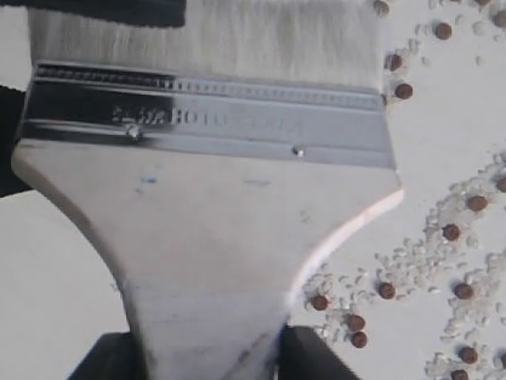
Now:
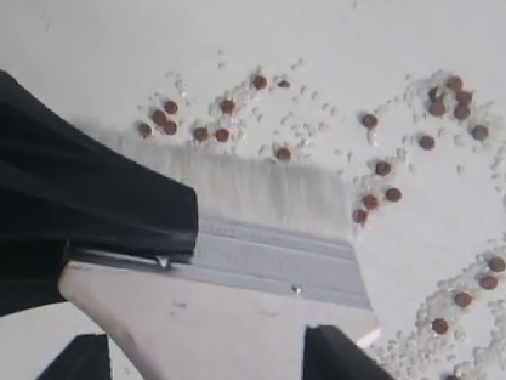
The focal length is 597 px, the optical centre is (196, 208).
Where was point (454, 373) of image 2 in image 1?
[464, 280]
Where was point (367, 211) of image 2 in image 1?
hidden
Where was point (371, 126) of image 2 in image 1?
[381, 14]
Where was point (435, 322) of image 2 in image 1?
[446, 228]
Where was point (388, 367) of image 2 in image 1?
[394, 276]
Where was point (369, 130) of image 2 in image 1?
[379, 19]
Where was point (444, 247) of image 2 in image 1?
[459, 147]
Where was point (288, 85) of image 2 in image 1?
out of view
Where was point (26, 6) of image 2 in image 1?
out of view
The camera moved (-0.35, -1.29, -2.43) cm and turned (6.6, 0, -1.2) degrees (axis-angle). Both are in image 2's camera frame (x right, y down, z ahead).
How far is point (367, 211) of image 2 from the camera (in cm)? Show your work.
Same point in image 1: hidden, so can't triangulate
Depth ≈ 31.6 cm
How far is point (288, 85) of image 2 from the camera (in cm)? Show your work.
Same point in image 1: out of view, so can't triangulate
Depth ≈ 32.6 cm
